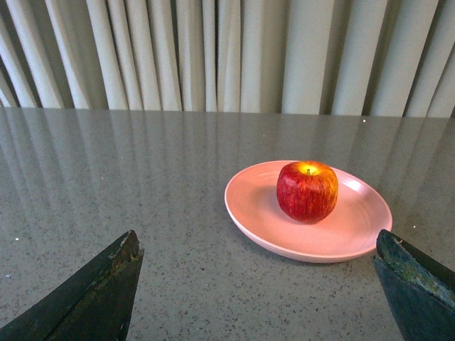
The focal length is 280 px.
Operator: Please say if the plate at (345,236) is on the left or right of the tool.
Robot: Right
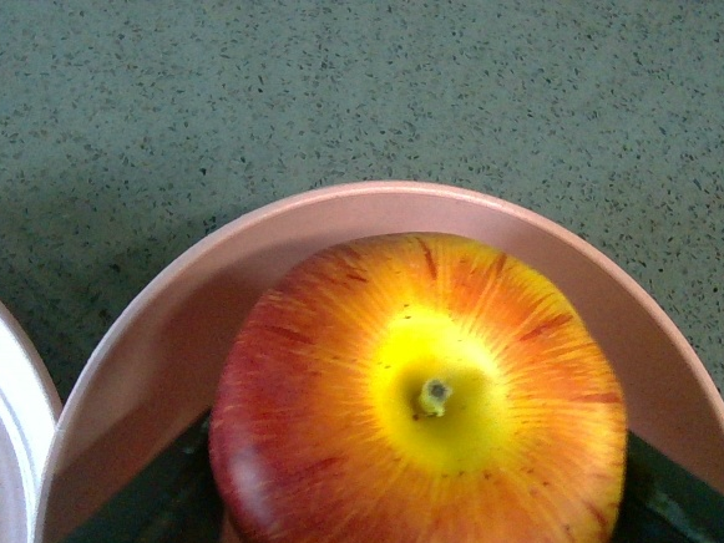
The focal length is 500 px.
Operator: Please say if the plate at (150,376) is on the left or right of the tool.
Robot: Left
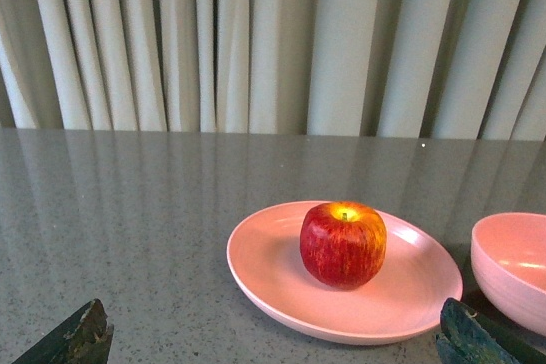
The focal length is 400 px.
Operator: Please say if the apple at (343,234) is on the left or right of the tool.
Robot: Right
